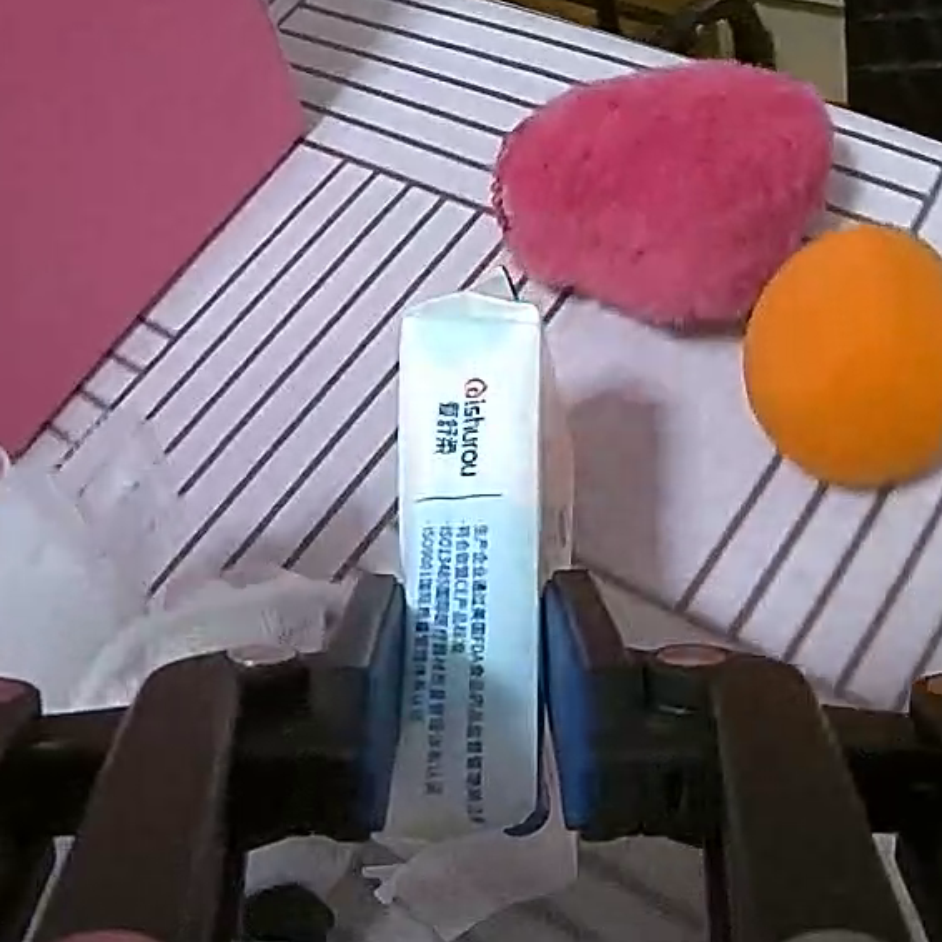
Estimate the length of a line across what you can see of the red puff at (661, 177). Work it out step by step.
Physical size ≈ 4.5 cm
Opposite edges: (618, 306), (699, 64)
Size in the image = √((699 − 618)² + (306 − 64)²) = 255 px
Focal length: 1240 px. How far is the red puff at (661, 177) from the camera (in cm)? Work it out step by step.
Distance = focal length × physical size ÷ size in the image = 1240 × 4.5 ÷ 255 = 21.9 cm
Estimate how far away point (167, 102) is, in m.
0.250
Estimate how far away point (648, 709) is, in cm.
11.0
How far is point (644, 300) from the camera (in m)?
0.217
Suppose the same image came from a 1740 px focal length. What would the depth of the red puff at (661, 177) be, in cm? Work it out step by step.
Distance = focal length × physical size ÷ size in the image = 1740 × 4.5 ÷ 255 = 30.7 cm
